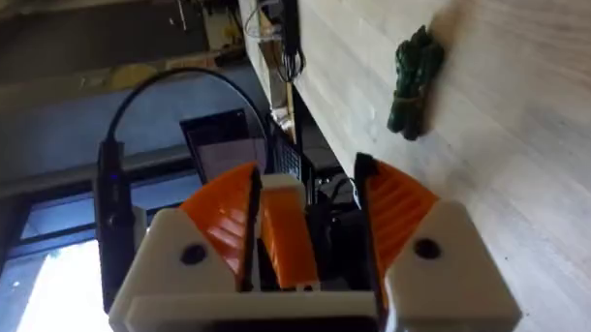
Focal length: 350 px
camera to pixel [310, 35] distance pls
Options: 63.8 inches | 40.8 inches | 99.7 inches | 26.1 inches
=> 26.1 inches
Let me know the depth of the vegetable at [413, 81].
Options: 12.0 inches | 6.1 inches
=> 12.0 inches
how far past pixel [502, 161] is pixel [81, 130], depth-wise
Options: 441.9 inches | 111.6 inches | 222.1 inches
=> 111.6 inches
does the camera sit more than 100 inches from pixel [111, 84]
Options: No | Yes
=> Yes
